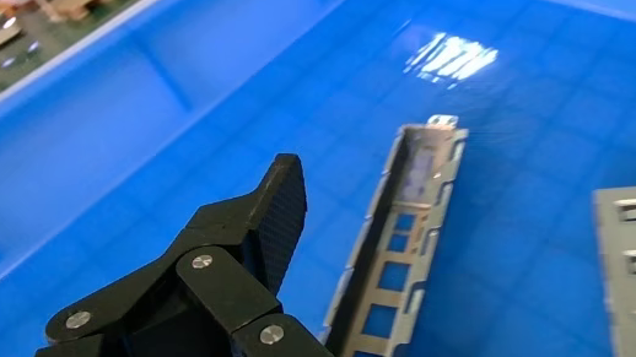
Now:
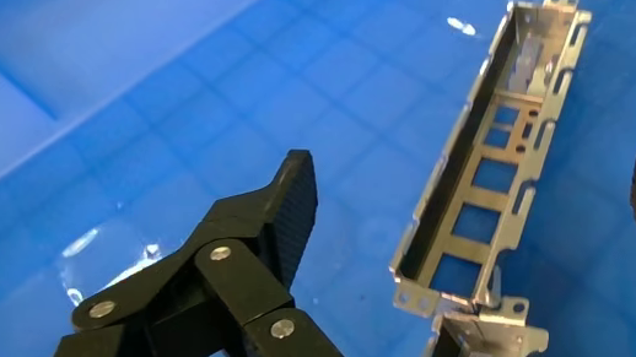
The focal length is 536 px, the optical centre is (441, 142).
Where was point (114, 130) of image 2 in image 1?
[54, 265]
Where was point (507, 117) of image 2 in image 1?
[406, 223]
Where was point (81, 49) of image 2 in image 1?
[20, 195]
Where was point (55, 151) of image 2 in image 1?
out of view
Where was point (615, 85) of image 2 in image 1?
[493, 187]
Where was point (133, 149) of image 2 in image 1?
[72, 282]
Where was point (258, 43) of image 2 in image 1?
[188, 170]
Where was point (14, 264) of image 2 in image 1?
out of view
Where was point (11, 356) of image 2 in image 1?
out of view
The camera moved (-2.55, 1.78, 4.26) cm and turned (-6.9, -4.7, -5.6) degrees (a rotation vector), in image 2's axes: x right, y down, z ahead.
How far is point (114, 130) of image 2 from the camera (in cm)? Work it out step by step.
In image 1: (54, 265)
Lens distortion: small
Without the rotation = (54, 265) rotated by (6.9, 4.7, 5.6) degrees = (116, 161)
Disparity in y = 161 - 130 = 31 px
Pixels from centre = 161 - 142 = 19 px
Depth = (focal length * move down - pixels from centre * move ahead) / disparity = (536 * 1.78 - 19 * 4.26) / 31 = (954.08 - 80.94) / 31 = 873.14 / 31 = 28.2 cm
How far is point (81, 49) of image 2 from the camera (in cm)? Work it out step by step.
In image 1: (20, 195)
Lens distortion: small
Without the rotation = (20, 195) rotated by (6.9, 4.7, 5.6) degrees = (87, 92)
Disparity in y = 92 - 49 = 43 px
Pixels from centre = 92 - 142 = -50 px
Depth = (focal length * move down - pixels from centre * move ahead) / disparity = (536 * 1.78 - (-50) * 4.26) / 43 = (954.08 - (-213)) / 43 = 1167.08 / 43 = 27.1 cm
